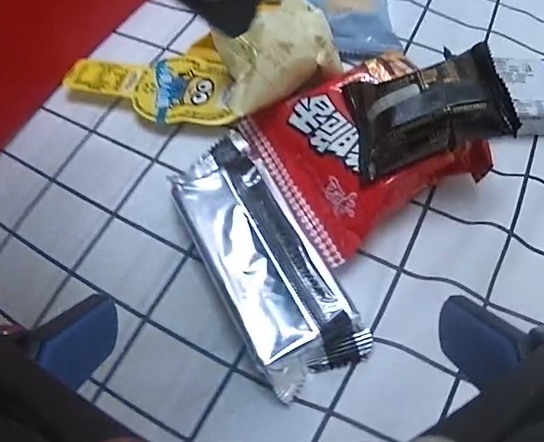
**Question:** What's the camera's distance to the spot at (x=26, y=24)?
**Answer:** 0.262 meters

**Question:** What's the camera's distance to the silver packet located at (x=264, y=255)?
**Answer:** 0.227 meters

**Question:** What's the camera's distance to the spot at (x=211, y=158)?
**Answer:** 0.259 meters

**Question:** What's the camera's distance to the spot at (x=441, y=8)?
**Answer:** 0.331 meters

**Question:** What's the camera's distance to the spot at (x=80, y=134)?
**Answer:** 0.290 meters

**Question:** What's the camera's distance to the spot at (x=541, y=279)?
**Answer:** 0.233 meters

